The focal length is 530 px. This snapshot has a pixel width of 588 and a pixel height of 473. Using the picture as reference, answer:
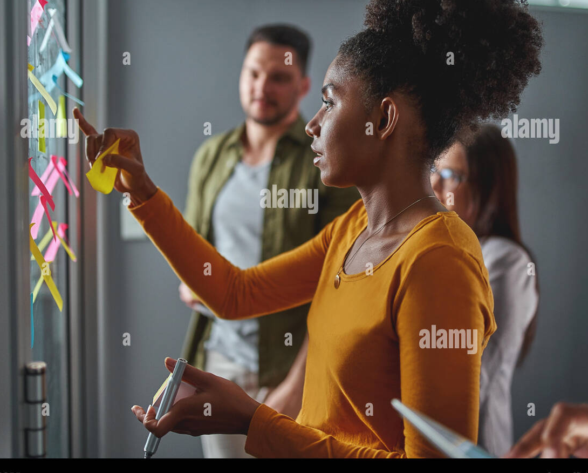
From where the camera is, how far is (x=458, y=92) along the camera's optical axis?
603 mm

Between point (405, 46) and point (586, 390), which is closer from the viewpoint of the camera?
point (405, 46)

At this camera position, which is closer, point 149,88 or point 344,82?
point 344,82

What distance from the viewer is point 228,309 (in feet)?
2.64

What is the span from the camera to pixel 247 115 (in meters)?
1.49

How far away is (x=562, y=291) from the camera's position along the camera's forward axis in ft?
5.28

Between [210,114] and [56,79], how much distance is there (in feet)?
2.35

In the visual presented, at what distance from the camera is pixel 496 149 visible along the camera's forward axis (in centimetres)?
144

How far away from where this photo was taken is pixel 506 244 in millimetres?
1388

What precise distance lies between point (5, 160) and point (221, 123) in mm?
1043

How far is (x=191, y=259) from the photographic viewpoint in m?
0.77

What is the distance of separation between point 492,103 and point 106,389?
43.5 inches

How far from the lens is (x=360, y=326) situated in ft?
1.90

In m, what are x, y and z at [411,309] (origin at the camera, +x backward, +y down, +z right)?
(-0.53, 0.07, 0.12)

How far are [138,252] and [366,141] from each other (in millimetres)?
1028

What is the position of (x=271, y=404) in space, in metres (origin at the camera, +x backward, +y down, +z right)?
(-1.38, 0.43, -0.06)

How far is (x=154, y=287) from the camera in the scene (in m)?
1.50

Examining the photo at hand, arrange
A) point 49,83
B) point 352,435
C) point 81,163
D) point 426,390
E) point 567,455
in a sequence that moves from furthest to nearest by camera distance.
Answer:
point 567,455
point 81,163
point 49,83
point 352,435
point 426,390

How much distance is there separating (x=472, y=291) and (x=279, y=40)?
1.10 m

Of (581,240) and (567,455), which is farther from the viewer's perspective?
(581,240)

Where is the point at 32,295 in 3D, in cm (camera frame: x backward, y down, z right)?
(-70, 8, -34)

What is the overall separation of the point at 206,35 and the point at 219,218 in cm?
52

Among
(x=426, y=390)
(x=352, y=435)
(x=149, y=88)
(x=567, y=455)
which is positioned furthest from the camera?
(x=149, y=88)
